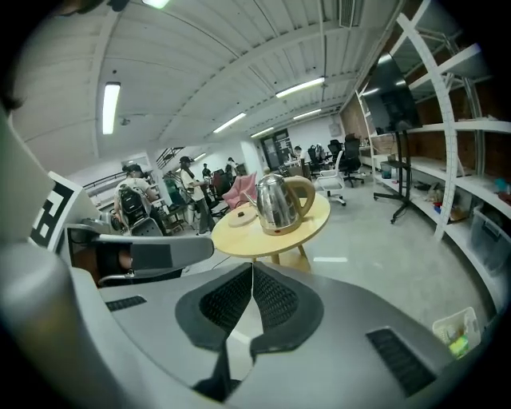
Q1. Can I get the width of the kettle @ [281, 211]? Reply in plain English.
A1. Maybe 0.203m.

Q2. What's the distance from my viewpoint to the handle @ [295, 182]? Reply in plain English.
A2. About 0.376m from the camera.

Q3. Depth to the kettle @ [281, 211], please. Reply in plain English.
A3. I'd say 0.381m.

